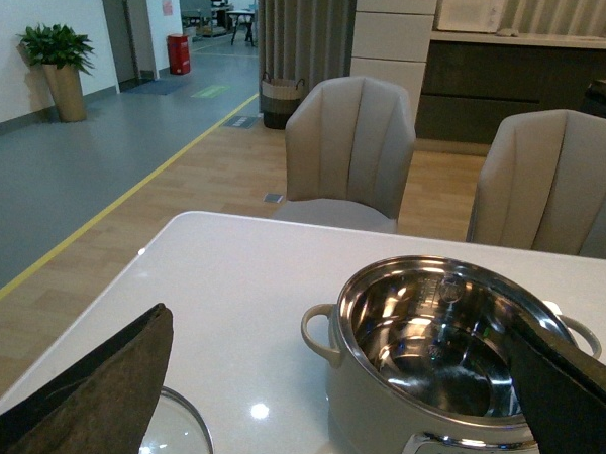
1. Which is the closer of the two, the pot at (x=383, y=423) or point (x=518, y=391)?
Point (x=518, y=391).
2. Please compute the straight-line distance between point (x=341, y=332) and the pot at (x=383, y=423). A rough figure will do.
9 centimetres.
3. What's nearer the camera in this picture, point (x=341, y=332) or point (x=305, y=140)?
Point (x=341, y=332).
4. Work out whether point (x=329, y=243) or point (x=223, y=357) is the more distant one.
Point (x=329, y=243).
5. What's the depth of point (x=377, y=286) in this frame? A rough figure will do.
48 centimetres.
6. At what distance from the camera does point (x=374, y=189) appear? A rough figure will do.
159 centimetres.
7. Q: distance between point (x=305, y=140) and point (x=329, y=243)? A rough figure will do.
81 centimetres.
